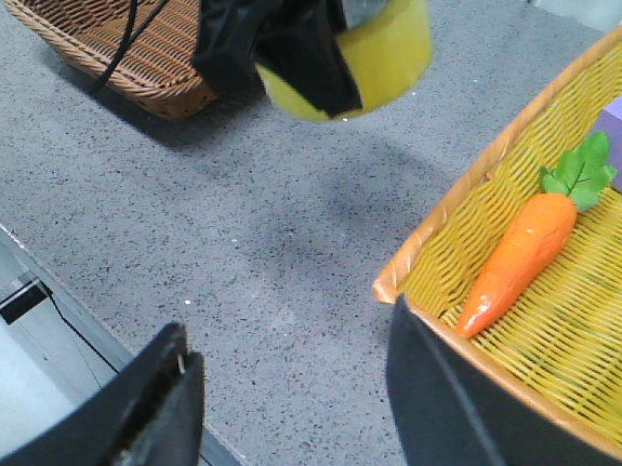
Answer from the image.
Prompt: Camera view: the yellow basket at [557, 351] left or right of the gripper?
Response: right

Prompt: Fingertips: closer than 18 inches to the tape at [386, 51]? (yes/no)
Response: yes

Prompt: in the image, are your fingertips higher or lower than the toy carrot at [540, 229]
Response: lower

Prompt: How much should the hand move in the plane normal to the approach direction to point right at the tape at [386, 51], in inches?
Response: 2.0 inches right, then 2.0 inches up

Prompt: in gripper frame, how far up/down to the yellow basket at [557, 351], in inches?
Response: 5.4 inches down

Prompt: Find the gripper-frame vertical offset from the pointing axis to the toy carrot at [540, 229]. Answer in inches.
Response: 2.8 inches down

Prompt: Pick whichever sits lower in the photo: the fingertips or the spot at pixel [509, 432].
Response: the spot at pixel [509, 432]

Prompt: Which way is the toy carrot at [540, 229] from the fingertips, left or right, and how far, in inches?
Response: 6.9 inches right

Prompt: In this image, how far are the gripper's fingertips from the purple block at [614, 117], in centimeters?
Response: 40.1 centimeters

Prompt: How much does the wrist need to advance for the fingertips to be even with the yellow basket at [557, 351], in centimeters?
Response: 20.0 centimeters

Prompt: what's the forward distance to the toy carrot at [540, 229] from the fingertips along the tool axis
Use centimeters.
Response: 24.9 centimeters

